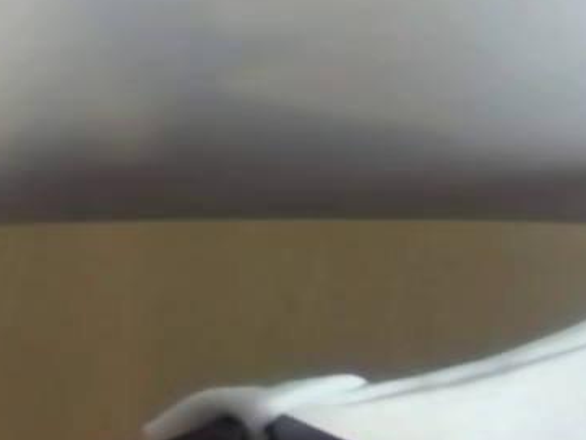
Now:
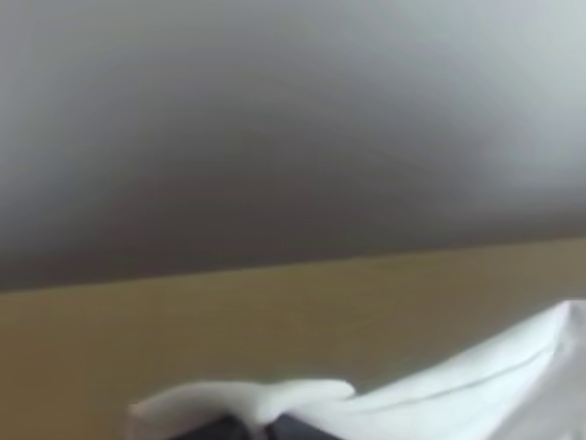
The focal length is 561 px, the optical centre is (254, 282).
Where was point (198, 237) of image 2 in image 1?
[268, 175]
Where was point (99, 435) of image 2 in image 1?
[163, 345]
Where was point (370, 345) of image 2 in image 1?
[384, 296]
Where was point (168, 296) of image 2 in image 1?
[228, 237]
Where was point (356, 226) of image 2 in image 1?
[409, 177]
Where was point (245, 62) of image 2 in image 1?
[312, 38]
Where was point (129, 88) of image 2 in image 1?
[210, 53]
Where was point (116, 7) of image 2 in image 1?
out of view
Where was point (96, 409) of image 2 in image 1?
[162, 324]
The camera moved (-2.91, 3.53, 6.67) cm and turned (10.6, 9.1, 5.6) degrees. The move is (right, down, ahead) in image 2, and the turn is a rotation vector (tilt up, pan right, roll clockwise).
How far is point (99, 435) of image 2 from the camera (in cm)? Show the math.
In image 1: (163, 345)
Lens distortion: too large to triangulate
Depth by eye: about 24.0 cm
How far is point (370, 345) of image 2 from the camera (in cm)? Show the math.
In image 1: (384, 296)
Lens distortion: small
Corrected for the turn = (384, 296) rotated by (-10.6, -9.1, -5.6) degrees = (300, 391)
Shift in x = 300 - 370 = -70 px
Pixels from centre = 300 - 254 = 46 px
Depth = (focal length * move right - pixels from centre * move ahead) / shift = (561 * (-2.91) - 46 * 6.67) / (-70) = (-1632.51 - 306.82) / (-70) = -1939.33 / (-70) = 27.7 cm
